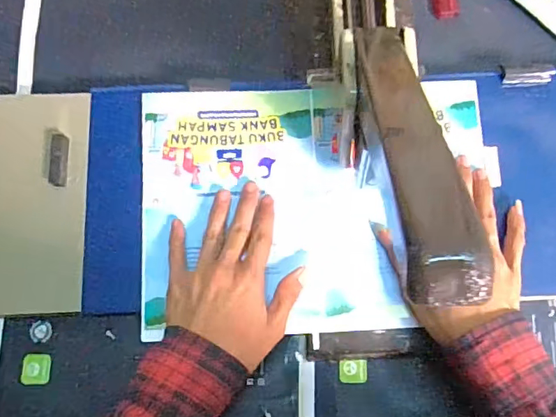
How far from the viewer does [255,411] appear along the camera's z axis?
0.40 meters

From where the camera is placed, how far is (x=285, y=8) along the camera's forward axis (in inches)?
18.98

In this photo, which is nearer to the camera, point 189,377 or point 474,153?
point 189,377

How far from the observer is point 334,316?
396mm

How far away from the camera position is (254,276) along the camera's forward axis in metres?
0.37

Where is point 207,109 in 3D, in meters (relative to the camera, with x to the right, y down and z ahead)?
(-0.063, -0.089, 0.449)

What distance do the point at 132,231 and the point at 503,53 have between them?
1.265 feet

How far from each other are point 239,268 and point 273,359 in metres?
0.10

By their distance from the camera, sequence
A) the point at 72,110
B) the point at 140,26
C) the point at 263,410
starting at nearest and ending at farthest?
the point at 263,410, the point at 72,110, the point at 140,26

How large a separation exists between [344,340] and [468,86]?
0.855 ft

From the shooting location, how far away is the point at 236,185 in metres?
0.43

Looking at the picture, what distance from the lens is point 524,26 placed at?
48.2 cm

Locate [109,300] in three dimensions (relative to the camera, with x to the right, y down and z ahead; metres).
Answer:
(-0.144, 0.080, 0.413)

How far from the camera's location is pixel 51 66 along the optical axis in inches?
19.91

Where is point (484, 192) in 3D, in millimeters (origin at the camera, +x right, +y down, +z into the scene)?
(179, -14, 401)

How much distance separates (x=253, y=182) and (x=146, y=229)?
103mm

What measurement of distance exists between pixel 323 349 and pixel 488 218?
0.18m

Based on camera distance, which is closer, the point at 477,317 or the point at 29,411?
the point at 477,317

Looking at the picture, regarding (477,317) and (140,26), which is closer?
(477,317)

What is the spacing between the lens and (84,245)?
0.43 metres

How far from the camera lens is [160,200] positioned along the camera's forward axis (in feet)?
1.42

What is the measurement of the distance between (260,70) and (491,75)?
21.6 cm

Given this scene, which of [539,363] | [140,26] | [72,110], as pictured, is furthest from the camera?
[140,26]
